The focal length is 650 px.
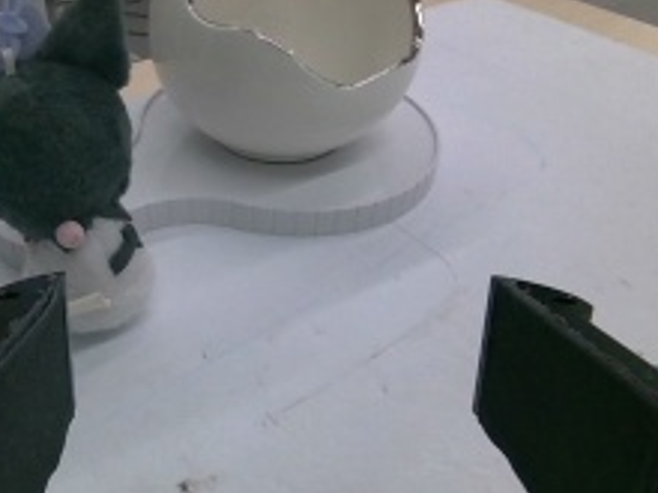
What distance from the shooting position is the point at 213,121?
0.309 m

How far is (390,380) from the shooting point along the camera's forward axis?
256 millimetres

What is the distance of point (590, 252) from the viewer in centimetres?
33.9

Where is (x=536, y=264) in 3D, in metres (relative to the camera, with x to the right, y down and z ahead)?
(0.095, 0.009, 0.326)

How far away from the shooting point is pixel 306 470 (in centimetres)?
21.9

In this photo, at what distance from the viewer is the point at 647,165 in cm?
41.0

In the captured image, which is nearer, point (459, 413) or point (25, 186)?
point (25, 186)

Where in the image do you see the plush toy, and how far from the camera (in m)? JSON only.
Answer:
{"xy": [28, 138], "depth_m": 0.196}

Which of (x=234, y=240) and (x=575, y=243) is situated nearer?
(x=234, y=240)

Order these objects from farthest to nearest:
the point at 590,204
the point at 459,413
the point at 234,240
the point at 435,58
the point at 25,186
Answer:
1. the point at 435,58
2. the point at 590,204
3. the point at 234,240
4. the point at 459,413
5. the point at 25,186

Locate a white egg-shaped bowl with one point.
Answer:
(282, 49)

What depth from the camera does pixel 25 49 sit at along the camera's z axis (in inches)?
8.39

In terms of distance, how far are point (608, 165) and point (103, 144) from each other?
0.990ft

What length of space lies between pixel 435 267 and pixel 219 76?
131 mm

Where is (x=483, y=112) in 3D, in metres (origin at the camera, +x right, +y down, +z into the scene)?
(0.094, -0.084, 0.441)

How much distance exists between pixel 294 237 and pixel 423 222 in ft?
0.222

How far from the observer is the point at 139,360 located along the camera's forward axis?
243mm

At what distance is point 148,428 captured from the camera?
220 millimetres

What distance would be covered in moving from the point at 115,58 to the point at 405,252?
0.529ft
